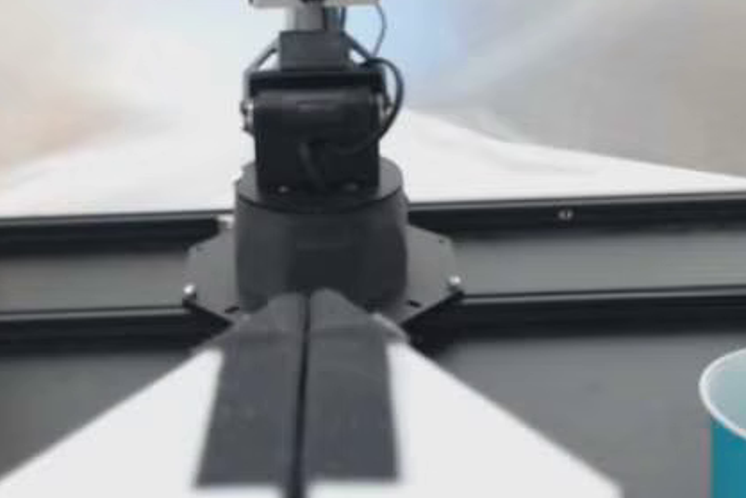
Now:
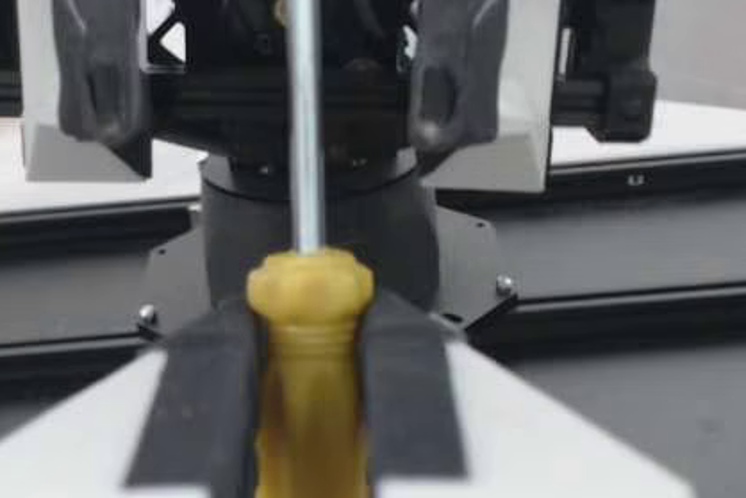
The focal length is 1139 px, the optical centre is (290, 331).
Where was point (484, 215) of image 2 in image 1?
[445, 233]
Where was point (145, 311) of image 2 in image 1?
[188, 289]
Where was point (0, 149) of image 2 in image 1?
[72, 165]
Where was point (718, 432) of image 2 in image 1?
[597, 390]
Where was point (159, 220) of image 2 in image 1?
[195, 227]
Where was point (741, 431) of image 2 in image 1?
[613, 390]
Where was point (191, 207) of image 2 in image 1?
[220, 218]
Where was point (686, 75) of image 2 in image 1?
[608, 135]
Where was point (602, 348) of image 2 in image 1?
[523, 332]
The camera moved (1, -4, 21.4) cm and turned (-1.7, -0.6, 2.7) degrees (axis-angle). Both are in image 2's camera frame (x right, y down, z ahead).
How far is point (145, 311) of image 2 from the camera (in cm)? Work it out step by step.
Match in image 1: (188, 289)
Lens distortion: small
Corrected for the turn = (188, 289) rotated by (1.7, 0.6, -2.7) degrees = (197, 260)
Parallax in x = 197 - 145 = 52 px
Pixels from centre = 197 - 290 = -93 px
Depth = (focal length * move right - pixels from centre * move ahead) / parallax = (1139 * 1 - (-93) * 21.4) / 52 = (1139 - (-1990.2)) / 52 = 3129.2 / 52 = 60.2 cm
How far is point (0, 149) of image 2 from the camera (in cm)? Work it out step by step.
Match in image 1: (72, 165)
Lens distortion: small
Corrected for the turn = (72, 165) rotated by (1.7, 0.6, -2.7) degrees = (75, 141)
Parallax in x = 75 - 0 = 75 px
Pixels from centre = 75 - 290 = -215 px
Depth = (focal length * move right - pixels from centre * move ahead) / parallax = (1139 * 1 - (-215) * 21.4) / 75 = (1139 - (-4601)) / 75 = 5740 / 75 = 76.5 cm
